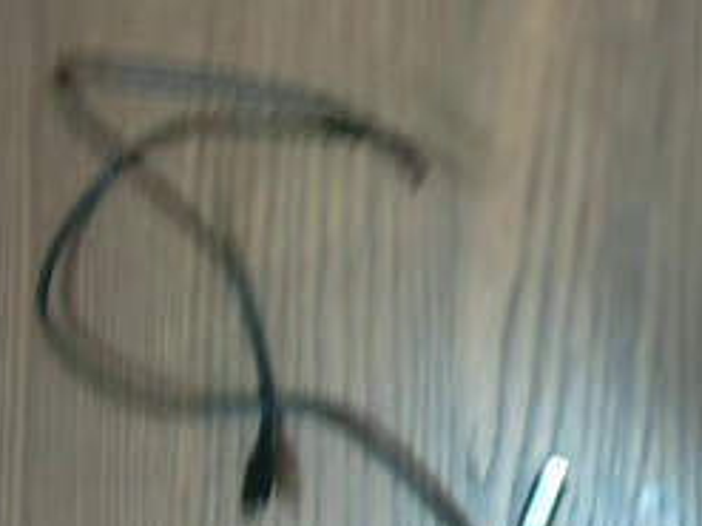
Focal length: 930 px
- 3D distance between point column 561, row 382 and point column 621, row 356: 2.4 cm
- camera range to point column 382, row 72: 38.0 cm
- z offset point column 69, row 510 from point column 561, row 382: 7.6 cm
- point column 109, row 126 vs point column 621, row 356 depth delta: 10.2 cm
- point column 436, row 291–point column 69, row 510 distance: 18.8 cm
- point column 163, row 416 distance from lens: 39.7 cm
- point column 436, row 291 observed depth: 35.7 cm
- d(point column 109, row 126, point column 382, row 72): 12.8 cm
